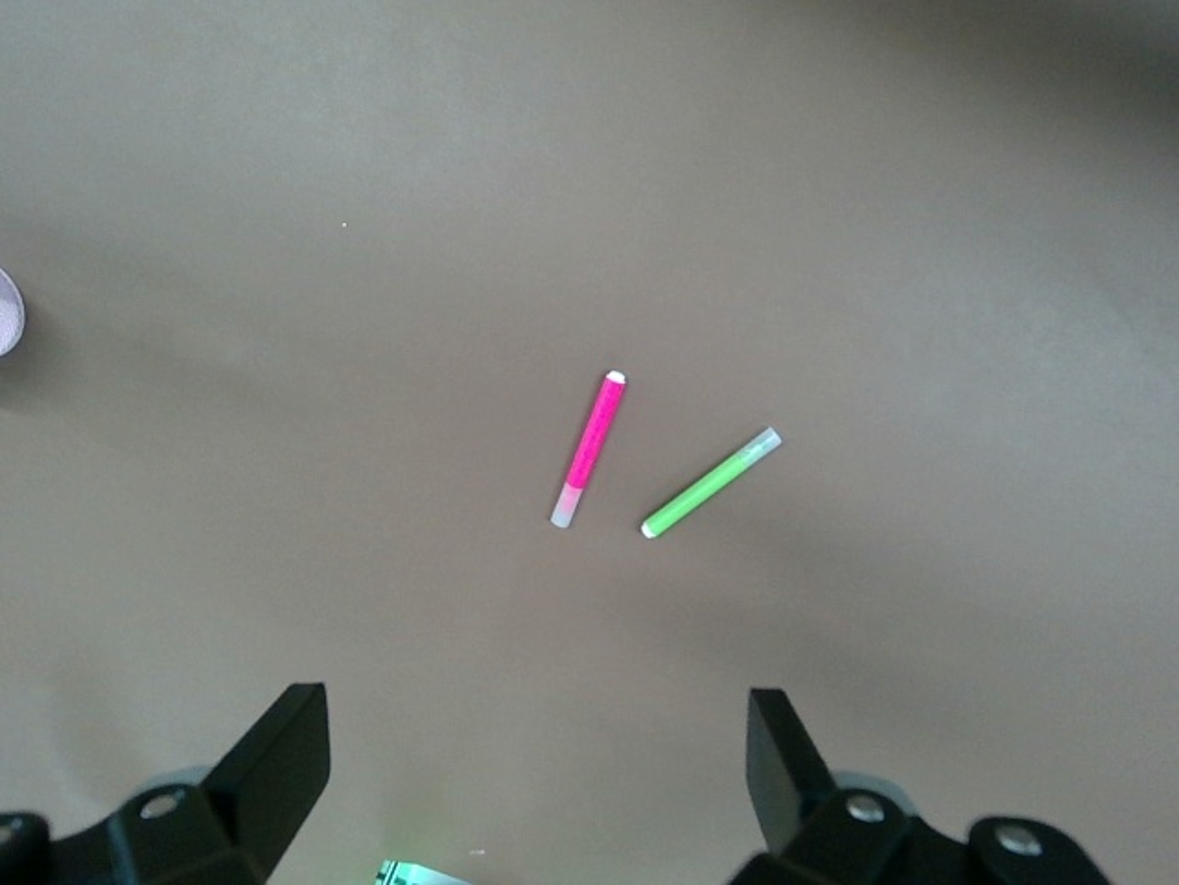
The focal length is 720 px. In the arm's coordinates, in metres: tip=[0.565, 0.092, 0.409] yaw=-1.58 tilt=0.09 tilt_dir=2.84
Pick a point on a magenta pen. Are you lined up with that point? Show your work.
Magenta pen: at (590, 448)
Spot straight below the gripper: (589, 415)
Error right in the image ≈ 0.001 m
Error up in the image ≈ -0.026 m
Image right, in the arm's axes = (cos(yaw), sin(yaw)) = (cos(-1.58), sin(-1.58)) = (-0.009, -1.000)
Image up, in the arm's axes = (-sin(yaw), cos(yaw)) = (1.000, -0.009)
Move = error right × image right + error up × image up = 0.001 × (-0.009, -1.000) + (-0.026) × (1.000, -0.009) = (-0.026, -0.001) m
Goal = tip + move = (0.565, 0.092) + (-0.026, -0.001) = (0.539, 0.091) m
Length of the move = √((-0.026)² + (-0.001)²) = 0.026 m
Lined up (within 0.02 m)? 0.026 ≥ 0.02, so no
